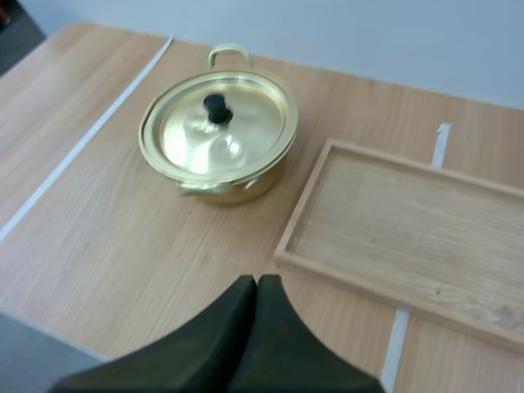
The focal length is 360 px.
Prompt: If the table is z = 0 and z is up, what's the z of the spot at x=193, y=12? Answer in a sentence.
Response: It's 3.1 cm up.

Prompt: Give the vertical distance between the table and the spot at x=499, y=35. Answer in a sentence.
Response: Its height is 7.7 cm.

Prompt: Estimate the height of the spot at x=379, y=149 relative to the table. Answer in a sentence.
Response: Its height is 0.0 cm.

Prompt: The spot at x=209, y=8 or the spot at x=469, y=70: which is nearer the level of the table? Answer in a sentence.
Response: The spot at x=469, y=70 is lower.

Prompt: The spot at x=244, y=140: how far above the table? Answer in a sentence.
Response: It's 7.1 cm up.

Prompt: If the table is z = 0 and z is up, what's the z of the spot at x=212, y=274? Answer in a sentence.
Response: Its height is 0.0 cm.

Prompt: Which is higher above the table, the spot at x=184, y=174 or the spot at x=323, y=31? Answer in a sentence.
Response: It's the spot at x=184, y=174.

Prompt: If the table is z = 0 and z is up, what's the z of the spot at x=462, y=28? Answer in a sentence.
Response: Its height is 7.8 cm.

